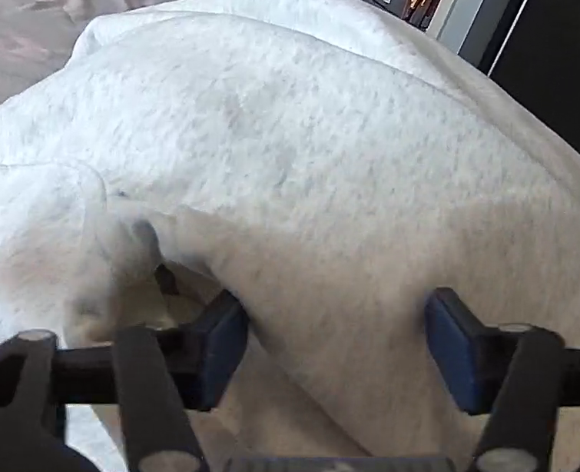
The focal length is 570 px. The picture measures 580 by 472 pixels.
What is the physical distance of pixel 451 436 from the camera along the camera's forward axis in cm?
15.5

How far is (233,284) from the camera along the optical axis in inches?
5.49

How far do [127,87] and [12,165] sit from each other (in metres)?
0.07

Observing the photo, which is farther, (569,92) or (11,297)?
(569,92)

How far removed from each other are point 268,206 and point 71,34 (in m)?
0.55

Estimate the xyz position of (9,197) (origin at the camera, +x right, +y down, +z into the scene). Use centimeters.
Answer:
(-12.9, -1.4, 24.3)

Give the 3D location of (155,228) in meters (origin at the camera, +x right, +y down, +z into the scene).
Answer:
(-0.035, -0.001, 0.149)

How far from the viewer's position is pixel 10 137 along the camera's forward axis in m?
0.27

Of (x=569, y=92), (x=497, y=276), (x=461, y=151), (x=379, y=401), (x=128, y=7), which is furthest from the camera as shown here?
(x=569, y=92)

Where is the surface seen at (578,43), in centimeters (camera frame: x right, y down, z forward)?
(76.6, -49.9, 133.7)

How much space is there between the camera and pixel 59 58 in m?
0.57

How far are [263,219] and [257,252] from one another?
4.5 centimetres

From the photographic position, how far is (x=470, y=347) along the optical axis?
105mm

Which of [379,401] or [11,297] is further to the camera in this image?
[11,297]

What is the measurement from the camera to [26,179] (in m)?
0.24

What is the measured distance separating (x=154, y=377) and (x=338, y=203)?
127 mm

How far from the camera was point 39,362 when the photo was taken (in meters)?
0.08

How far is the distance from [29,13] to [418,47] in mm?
574

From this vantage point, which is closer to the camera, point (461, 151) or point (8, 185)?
point (461, 151)

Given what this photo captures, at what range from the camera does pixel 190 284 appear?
0.16 m

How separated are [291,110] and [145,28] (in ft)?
0.37

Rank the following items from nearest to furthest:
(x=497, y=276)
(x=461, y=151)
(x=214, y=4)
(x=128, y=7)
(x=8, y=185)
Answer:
(x=497, y=276) < (x=461, y=151) < (x=8, y=185) < (x=214, y=4) < (x=128, y=7)

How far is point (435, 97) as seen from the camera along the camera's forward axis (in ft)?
0.73
